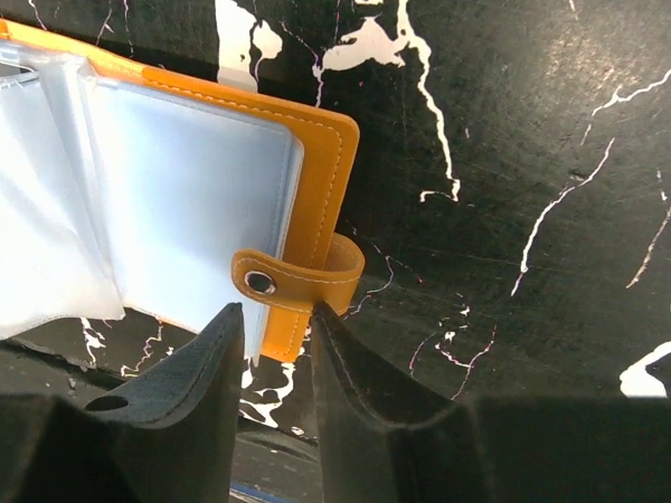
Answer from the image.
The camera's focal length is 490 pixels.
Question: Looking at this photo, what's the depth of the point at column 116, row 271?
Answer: Approx. 16.7 cm.

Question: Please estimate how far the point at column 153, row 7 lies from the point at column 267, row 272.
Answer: Approx. 7.5 cm.

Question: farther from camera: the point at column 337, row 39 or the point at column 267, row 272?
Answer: The point at column 267, row 272.

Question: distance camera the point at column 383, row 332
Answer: Approx. 17.7 cm.

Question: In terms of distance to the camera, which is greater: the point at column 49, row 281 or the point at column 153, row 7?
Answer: The point at column 49, row 281.

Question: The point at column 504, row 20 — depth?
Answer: Approx. 10.5 cm.

